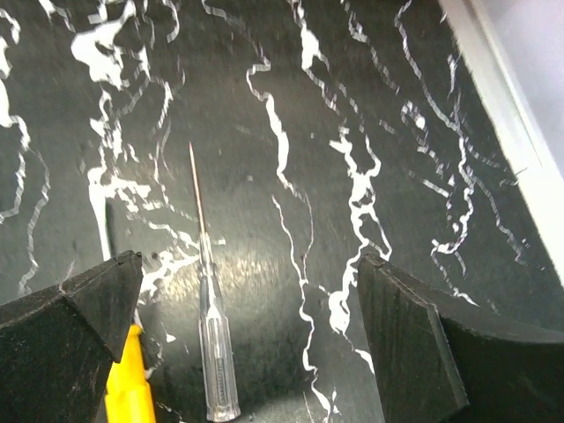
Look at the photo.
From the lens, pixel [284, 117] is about 23 cm away.
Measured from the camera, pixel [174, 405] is 17 cm away.
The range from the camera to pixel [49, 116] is 20 cm.
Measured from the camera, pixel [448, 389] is 8 cm away.
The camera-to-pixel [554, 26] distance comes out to 28 cm.
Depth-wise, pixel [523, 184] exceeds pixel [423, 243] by 4 cm.
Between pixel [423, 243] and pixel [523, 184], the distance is 9 cm.
